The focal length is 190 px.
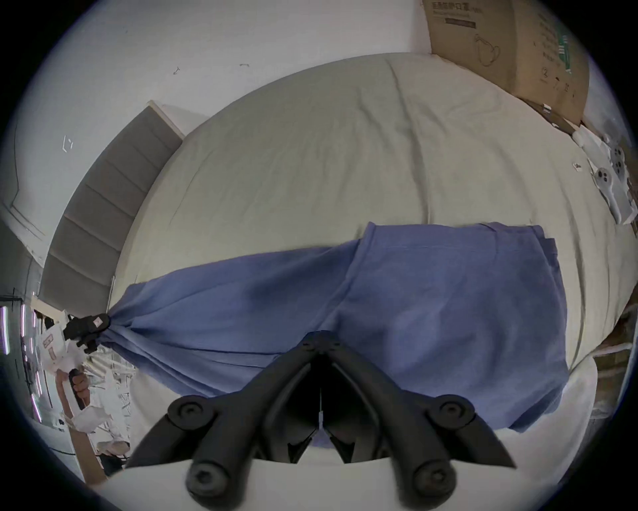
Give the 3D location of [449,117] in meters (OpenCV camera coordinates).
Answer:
(0.212, -0.225, 0.202)

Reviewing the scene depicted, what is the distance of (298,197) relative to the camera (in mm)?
221

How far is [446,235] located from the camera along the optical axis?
139 mm

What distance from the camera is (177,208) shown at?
1.152ft

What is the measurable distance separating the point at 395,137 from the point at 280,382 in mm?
286

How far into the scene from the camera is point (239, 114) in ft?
1.68

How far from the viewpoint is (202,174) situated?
0.37 meters

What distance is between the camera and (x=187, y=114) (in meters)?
0.73

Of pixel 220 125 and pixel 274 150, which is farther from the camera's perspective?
pixel 220 125

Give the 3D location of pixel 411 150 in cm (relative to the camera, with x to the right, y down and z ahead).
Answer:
(11.6, -13.2, 19.6)

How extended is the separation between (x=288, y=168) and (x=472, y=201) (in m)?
0.24

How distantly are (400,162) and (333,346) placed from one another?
208 millimetres

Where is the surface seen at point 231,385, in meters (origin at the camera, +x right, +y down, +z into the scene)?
(-0.085, 0.126, 0.142)

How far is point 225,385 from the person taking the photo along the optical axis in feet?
0.48

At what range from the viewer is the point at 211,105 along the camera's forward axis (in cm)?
72.9

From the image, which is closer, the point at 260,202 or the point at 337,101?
the point at 260,202

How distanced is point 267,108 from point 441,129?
470 millimetres

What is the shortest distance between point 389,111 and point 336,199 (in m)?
0.21

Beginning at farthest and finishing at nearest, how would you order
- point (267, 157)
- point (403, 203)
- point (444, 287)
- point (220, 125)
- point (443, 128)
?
1. point (220, 125)
2. point (267, 157)
3. point (443, 128)
4. point (403, 203)
5. point (444, 287)

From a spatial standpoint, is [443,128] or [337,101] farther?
[337,101]

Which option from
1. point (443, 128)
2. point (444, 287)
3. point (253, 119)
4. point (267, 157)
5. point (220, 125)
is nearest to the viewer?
point (444, 287)

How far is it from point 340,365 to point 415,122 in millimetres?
318

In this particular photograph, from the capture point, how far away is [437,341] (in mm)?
114
